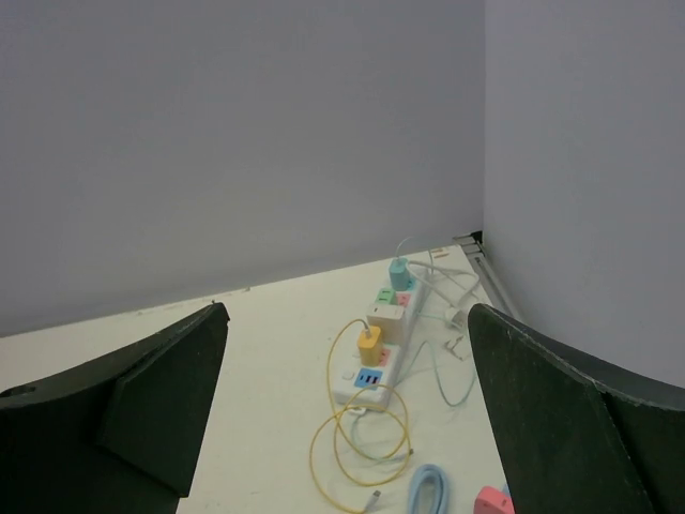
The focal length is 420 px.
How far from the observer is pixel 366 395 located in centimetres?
58.1

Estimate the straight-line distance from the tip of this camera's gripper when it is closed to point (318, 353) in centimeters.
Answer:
56.8

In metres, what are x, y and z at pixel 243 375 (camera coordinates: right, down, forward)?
(-0.176, 0.183, 0.688)

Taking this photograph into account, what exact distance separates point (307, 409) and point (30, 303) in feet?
2.294

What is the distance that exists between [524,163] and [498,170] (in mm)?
111

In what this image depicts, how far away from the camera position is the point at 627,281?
17.21 inches

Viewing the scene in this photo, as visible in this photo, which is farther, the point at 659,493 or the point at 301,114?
the point at 301,114

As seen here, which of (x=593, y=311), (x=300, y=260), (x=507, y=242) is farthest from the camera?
(x=300, y=260)

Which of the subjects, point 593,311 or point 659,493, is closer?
point 659,493

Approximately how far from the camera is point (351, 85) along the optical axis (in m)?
0.693

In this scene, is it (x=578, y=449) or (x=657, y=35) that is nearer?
(x=578, y=449)

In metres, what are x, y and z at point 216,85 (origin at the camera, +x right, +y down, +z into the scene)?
(-0.217, -0.288, 0.674)

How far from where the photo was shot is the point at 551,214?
576mm

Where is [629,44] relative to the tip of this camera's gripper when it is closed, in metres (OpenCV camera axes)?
(0.251, -0.214, 0.223)

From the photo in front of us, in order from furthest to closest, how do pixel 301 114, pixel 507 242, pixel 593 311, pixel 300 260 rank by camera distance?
pixel 300 260
pixel 507 242
pixel 301 114
pixel 593 311

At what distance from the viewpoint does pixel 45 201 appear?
2.507ft

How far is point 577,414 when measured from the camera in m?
0.079

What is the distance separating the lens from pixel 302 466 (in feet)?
1.802

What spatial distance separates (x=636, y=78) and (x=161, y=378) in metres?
0.450

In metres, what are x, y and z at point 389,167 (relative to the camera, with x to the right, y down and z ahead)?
(0.071, -0.180, 0.789)

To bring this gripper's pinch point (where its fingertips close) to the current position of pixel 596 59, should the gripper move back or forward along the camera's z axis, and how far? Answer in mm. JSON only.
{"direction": "forward", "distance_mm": 269}

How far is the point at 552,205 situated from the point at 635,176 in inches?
6.84

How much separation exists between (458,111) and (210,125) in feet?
1.410

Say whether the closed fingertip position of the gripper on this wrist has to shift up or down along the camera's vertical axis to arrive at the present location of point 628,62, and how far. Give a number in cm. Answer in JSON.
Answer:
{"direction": "up", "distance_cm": 20.1}

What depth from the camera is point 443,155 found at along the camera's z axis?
30.89 inches

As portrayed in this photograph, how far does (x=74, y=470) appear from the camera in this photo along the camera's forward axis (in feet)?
0.225

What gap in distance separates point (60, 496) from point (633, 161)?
0.476 metres
